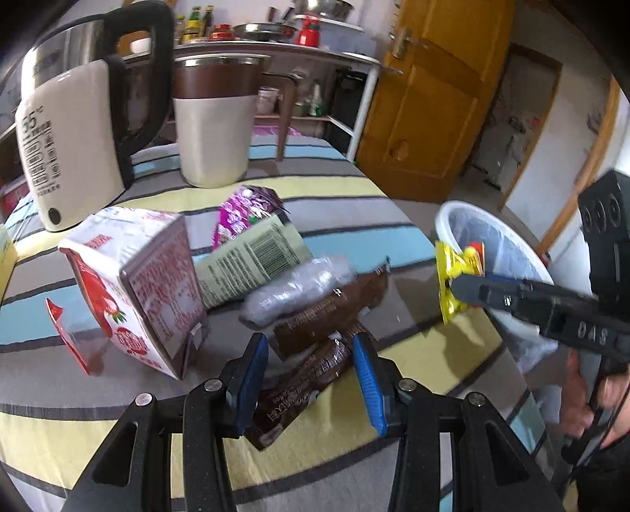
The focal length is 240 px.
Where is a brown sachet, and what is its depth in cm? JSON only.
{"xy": [340, 308], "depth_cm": 12.8}
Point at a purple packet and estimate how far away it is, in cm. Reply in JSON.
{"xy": [252, 203], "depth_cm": 14.1}
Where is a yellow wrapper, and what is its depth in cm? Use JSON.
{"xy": [451, 264], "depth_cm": 13.3}
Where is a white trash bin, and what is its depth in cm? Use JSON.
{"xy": [462, 223], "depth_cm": 32.8}
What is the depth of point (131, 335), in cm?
8.3
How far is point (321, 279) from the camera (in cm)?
13.7
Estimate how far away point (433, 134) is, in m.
1.05
